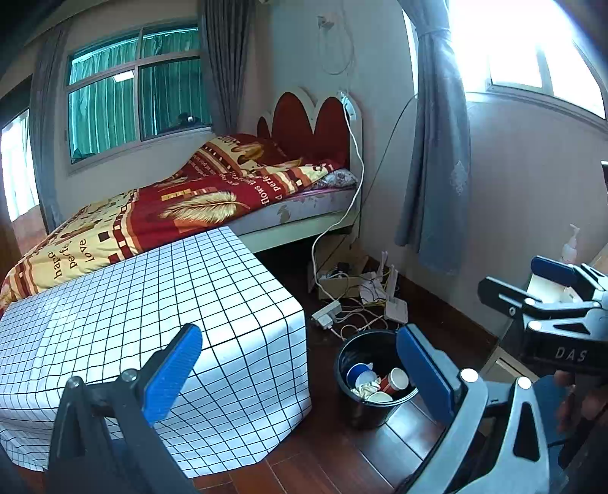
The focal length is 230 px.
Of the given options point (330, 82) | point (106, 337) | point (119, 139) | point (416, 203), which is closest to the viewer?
point (106, 337)

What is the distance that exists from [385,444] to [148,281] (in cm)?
81.3

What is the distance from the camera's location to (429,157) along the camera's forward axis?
0.626 m

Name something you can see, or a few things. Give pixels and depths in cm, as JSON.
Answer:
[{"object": "white checked cloth", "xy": [144, 303], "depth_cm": 44.6}, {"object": "bed", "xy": [190, 205], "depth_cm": 80.0}, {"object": "black trash bucket", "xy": [371, 387], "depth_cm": 52.3}]

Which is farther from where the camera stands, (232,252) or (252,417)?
(232,252)

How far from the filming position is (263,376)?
16.75 inches

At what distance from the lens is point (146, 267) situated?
594 millimetres

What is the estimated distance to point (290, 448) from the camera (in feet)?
1.654

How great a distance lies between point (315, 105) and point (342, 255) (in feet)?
3.080

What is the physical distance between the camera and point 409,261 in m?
1.030

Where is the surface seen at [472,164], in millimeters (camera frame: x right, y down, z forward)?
(635, -344, 609)

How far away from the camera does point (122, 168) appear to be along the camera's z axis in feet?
5.173

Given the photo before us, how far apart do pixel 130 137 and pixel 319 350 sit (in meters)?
2.348

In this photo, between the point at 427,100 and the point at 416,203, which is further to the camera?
the point at 416,203

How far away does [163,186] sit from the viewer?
1.301 m

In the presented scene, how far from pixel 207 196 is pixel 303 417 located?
842mm

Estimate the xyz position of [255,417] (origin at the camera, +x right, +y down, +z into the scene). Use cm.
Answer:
(-10.5, 39.6, 47.9)

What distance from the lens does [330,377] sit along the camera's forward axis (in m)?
0.724
